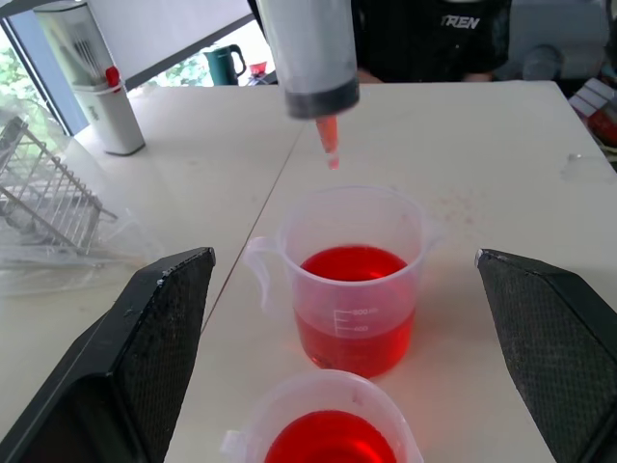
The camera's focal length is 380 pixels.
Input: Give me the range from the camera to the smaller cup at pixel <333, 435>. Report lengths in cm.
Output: Its depth is about 20.3 centimetres.
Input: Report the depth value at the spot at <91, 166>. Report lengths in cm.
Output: It's roughly 35.7 centimetres from the lens.
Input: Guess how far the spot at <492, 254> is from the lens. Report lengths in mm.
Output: Close to 91 millimetres.
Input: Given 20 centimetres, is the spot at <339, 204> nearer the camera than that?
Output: No
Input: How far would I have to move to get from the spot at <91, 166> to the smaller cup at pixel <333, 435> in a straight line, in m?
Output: Best guess: 0.319 metres.
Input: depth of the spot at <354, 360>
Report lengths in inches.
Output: It's roughly 9.9 inches from the lens.
